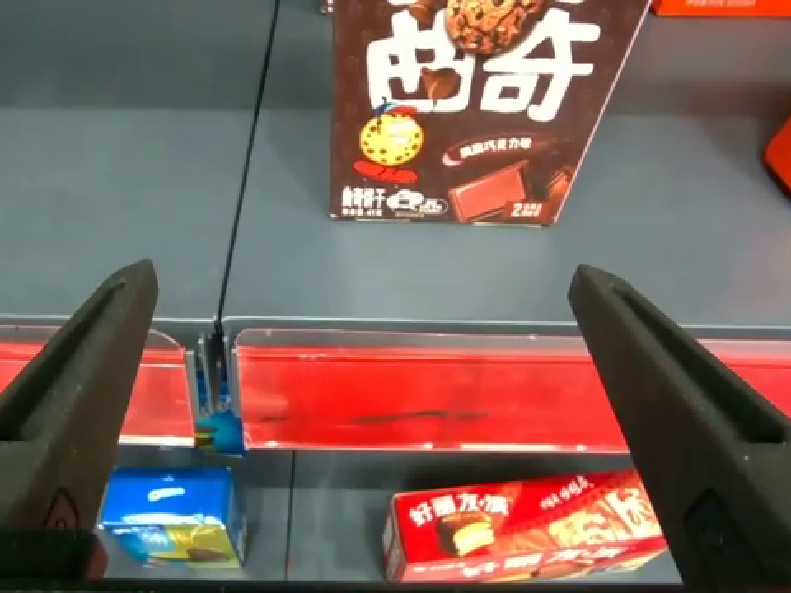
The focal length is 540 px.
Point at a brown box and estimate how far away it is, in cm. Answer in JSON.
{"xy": [475, 79], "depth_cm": 20.0}
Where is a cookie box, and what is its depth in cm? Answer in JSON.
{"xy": [556, 527], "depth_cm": 48.1}
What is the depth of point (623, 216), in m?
0.25
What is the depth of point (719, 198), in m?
0.26
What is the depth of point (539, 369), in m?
0.21
